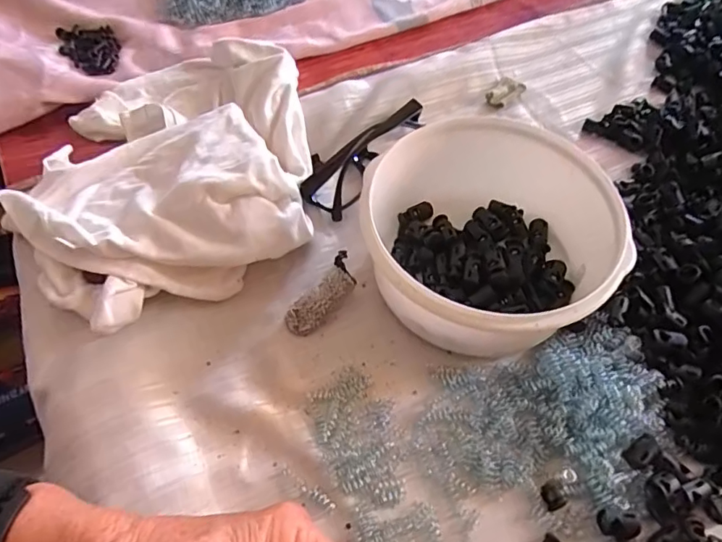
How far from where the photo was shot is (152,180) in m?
0.40

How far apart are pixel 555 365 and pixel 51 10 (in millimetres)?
629

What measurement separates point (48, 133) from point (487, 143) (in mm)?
392

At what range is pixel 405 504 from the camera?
28.8 centimetres

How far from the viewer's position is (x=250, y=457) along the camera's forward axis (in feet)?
0.99

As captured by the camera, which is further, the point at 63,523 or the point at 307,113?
the point at 307,113

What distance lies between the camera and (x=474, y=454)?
11.74 inches

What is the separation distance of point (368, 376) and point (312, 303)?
6.1cm

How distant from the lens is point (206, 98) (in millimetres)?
488

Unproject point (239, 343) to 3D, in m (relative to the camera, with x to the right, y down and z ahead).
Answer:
(-0.083, 0.049, 0.344)

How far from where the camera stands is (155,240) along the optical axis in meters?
0.35

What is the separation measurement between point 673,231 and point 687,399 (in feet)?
0.41

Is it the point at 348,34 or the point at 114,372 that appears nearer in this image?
the point at 114,372

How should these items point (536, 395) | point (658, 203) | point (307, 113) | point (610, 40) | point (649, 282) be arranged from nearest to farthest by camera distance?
1. point (536, 395)
2. point (649, 282)
3. point (658, 203)
4. point (307, 113)
5. point (610, 40)

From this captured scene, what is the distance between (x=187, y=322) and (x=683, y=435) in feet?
1.07

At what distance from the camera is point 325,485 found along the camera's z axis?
0.952ft

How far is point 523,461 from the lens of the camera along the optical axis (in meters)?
0.29

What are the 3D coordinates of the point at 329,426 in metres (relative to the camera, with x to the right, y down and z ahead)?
(-0.019, 0.094, 0.307)

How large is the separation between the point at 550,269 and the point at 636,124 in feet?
0.61

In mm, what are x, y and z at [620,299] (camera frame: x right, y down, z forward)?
(171, 19, 334)

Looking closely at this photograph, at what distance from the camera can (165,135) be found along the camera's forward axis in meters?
0.42

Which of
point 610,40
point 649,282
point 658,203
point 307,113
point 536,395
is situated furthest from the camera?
point 610,40
